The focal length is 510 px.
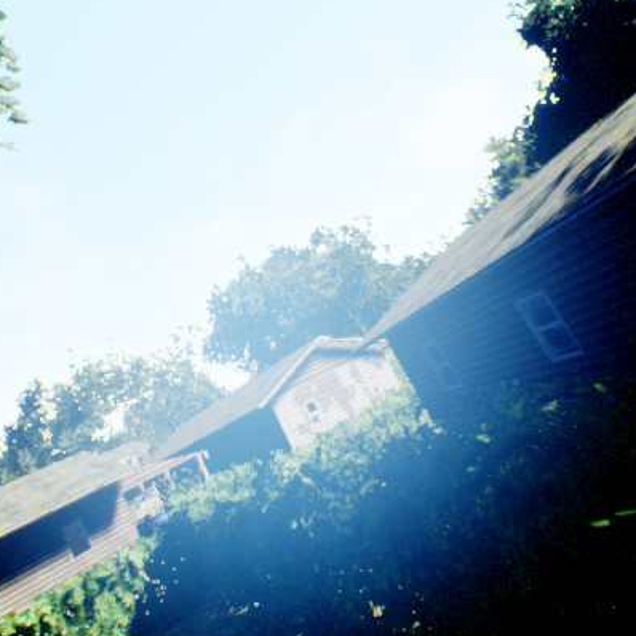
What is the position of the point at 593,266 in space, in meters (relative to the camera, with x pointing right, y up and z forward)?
(5.13, 1.02, 10.59)

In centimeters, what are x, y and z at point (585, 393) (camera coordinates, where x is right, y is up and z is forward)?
(196, -56, 421)

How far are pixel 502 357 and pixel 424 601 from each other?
10335 mm

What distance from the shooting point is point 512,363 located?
45.8 feet

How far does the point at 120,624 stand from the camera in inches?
529

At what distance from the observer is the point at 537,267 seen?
1178 cm

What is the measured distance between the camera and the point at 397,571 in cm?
430

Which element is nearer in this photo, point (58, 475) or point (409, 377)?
point (409, 377)

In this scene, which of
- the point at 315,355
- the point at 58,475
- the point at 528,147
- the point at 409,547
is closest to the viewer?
the point at 409,547

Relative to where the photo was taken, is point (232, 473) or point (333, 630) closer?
point (333, 630)

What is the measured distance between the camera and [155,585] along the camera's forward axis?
14.3m

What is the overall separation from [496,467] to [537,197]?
10976 mm

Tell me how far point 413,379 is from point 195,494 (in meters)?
9.81

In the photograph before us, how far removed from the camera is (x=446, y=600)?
14.8 ft

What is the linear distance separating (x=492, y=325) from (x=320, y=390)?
59.4 ft

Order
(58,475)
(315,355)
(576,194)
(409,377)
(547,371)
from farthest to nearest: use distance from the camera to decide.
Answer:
1. (315,355)
2. (58,475)
3. (409,377)
4. (547,371)
5. (576,194)

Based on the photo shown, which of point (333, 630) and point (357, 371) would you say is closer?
point (333, 630)

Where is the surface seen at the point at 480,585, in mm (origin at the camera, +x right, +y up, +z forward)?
(1147, -1955, 4063)

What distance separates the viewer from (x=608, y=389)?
14.5ft

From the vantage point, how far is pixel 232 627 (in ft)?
38.2

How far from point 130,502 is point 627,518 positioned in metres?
76.6

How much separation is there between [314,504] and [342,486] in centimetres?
38

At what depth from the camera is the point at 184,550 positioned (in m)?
14.9
